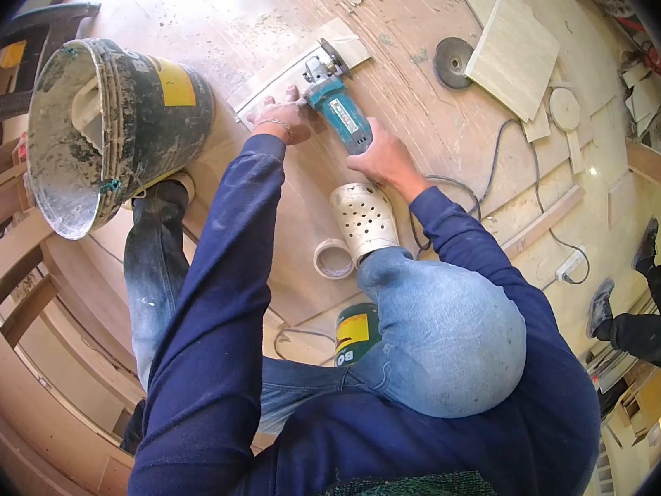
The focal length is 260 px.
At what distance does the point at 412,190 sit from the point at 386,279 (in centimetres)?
14.2

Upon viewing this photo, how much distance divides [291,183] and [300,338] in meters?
0.489

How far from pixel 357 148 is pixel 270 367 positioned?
0.410 metres

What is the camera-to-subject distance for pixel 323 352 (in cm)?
79.7

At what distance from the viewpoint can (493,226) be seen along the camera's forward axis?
1.826 ft

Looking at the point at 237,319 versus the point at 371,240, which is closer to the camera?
the point at 237,319

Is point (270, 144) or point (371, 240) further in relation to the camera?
point (371, 240)

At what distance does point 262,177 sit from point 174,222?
0.305 m

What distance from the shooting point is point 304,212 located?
0.561m

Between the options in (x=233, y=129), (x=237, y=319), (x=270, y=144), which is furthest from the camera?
(x=233, y=129)

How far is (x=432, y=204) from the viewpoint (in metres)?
0.345

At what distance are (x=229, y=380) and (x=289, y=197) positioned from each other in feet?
1.473

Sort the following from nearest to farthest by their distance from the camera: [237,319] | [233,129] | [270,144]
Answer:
[237,319] → [270,144] → [233,129]

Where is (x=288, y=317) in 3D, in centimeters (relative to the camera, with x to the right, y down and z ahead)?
(-12.5, 20.6, 73.5)

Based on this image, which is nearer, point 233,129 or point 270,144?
point 270,144

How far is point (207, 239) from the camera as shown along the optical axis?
213 millimetres

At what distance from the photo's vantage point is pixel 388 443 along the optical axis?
0.165 meters

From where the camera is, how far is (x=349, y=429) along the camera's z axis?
0.207 meters

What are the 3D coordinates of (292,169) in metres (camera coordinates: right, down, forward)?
(-0.080, -0.168, 0.525)

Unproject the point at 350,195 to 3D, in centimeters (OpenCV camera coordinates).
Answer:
(3.7, -9.9, 47.7)

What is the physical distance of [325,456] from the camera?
0.544 ft

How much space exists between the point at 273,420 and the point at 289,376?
3.43 inches

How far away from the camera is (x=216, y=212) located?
22.9cm
